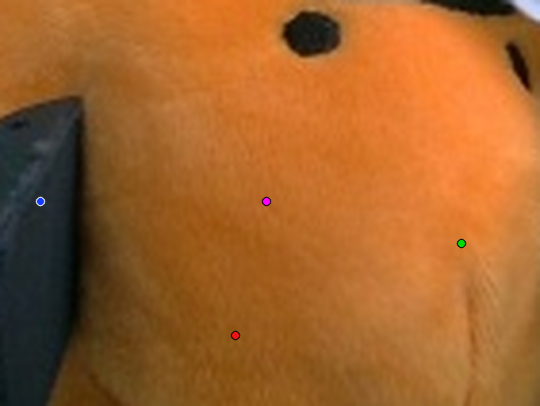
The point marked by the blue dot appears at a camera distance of 7.7 centimetres.
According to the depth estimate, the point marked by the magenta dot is 8.4 centimetres from the camera.
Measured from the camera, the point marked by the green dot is 8.4 centimetres away.
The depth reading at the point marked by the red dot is 8.4 centimetres.
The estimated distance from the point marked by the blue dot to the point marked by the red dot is 2.3 centimetres.
